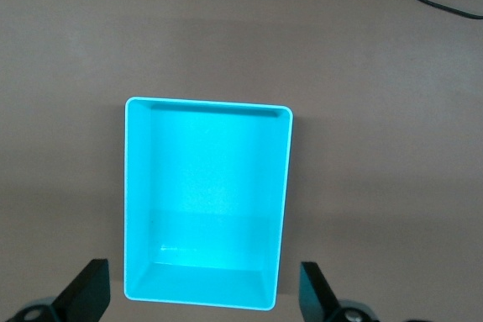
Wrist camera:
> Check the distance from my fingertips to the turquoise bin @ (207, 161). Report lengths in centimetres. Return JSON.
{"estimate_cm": 41.1}
